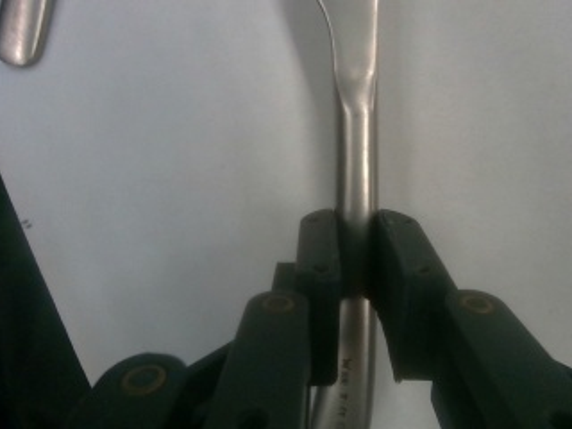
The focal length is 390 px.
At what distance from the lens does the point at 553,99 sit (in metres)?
0.117

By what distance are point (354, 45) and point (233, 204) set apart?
61 mm

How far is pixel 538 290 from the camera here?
0.124 m

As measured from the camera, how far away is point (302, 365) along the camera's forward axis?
55 millimetres

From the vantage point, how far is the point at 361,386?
94mm

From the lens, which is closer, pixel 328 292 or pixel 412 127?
pixel 328 292

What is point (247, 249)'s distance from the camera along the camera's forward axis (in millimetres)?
129

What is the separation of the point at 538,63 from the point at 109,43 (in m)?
0.135

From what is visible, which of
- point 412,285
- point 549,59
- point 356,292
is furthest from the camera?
point 549,59

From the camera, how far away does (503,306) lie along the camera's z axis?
6.5 cm

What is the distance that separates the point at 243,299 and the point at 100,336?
50 mm

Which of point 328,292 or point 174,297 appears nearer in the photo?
point 328,292

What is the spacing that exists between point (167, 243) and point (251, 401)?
0.089 meters

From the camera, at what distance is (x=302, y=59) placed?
12.1 centimetres

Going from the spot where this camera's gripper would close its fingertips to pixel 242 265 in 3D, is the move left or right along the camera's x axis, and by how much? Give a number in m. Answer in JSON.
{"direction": "left", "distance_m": 0.033}

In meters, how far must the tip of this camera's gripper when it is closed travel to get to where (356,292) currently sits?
0.021

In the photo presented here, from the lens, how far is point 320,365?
0.075m

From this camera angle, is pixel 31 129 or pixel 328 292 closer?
pixel 328 292

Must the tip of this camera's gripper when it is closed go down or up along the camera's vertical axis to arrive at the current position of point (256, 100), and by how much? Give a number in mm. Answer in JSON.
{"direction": "up", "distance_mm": 42}

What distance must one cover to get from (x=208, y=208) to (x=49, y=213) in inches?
2.02

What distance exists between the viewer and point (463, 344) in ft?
0.191

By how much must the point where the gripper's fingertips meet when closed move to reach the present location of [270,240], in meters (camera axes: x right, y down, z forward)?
(-0.024, 0.002, 0.017)

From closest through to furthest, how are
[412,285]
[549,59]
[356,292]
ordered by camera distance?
[412,285] → [356,292] → [549,59]

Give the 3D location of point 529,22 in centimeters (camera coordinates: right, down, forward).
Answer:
(7.7, -6.0, 11.5)

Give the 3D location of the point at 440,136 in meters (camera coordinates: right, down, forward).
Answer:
(0.050, -0.025, 0.121)

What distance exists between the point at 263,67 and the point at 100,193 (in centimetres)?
6.6

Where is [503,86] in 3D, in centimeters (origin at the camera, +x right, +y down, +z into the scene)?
(6.9, -4.1, 11.8)
